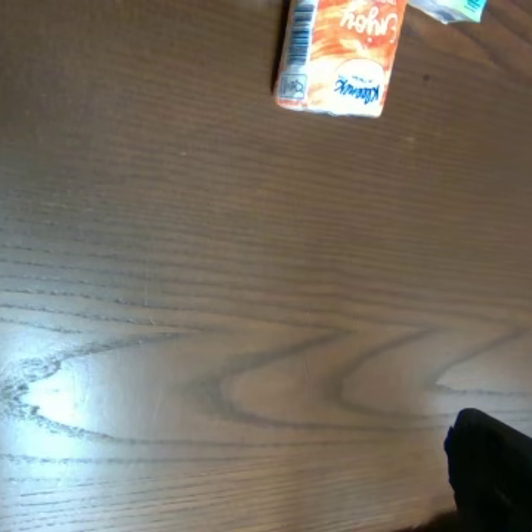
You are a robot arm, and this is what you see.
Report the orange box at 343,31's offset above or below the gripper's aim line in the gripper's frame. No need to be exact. You'd move 7 centimeters up.
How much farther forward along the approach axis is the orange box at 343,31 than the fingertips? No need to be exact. About 18 centimeters.
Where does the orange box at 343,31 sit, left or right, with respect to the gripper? Right, I think.
